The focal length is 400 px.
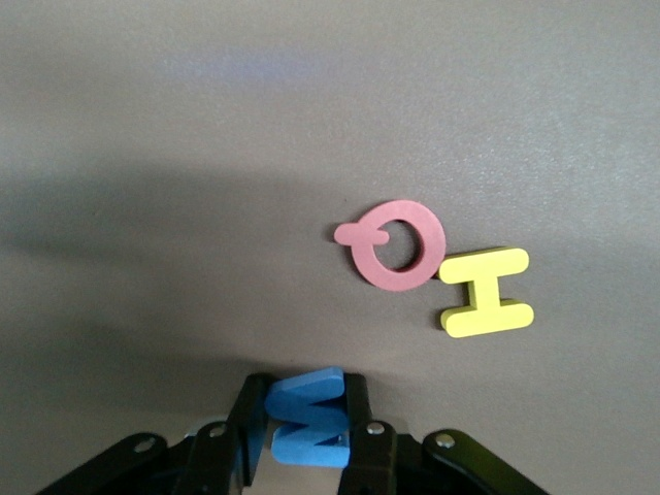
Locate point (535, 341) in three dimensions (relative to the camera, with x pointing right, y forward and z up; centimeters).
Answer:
(7.9, 15.3, -3.6)

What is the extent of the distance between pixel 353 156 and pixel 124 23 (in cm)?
9.1

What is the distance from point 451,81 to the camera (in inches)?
5.45

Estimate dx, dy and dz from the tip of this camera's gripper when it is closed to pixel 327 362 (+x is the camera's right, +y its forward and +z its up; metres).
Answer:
(0.009, -0.009, 0.016)

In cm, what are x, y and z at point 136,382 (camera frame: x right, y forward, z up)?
(-7.7, 15.7, -5.3)

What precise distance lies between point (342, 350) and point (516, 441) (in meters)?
0.08

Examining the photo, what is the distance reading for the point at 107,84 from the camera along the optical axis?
139mm

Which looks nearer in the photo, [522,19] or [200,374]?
[522,19]

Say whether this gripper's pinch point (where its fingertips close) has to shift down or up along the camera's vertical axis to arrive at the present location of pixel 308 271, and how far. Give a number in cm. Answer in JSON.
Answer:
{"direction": "up", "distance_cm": 5.1}

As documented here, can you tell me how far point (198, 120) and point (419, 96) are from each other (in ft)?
0.26

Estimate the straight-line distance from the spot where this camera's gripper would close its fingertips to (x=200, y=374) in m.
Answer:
0.04

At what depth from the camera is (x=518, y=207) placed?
0.477 feet

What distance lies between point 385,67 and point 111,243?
0.12 m

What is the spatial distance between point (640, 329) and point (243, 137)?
6.56 inches

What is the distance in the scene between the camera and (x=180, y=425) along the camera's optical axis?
0.16m

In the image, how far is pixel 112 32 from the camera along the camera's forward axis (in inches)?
5.38

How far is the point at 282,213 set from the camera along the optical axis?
146mm

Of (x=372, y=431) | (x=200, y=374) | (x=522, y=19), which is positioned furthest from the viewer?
(x=200, y=374)

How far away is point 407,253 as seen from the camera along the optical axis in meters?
0.15

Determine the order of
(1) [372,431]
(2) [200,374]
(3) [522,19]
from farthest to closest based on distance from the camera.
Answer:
(2) [200,374], (3) [522,19], (1) [372,431]

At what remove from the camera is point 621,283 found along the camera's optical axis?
15.0cm

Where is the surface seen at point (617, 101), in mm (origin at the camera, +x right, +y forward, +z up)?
(100, 139, 52)

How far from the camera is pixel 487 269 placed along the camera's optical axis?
0.14m

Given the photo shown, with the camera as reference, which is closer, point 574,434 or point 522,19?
point 522,19

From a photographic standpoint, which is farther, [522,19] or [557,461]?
[557,461]

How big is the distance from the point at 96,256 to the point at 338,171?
0.10m

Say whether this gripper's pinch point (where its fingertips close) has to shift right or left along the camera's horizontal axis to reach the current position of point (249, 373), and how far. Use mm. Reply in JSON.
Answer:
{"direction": "left", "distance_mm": 22}
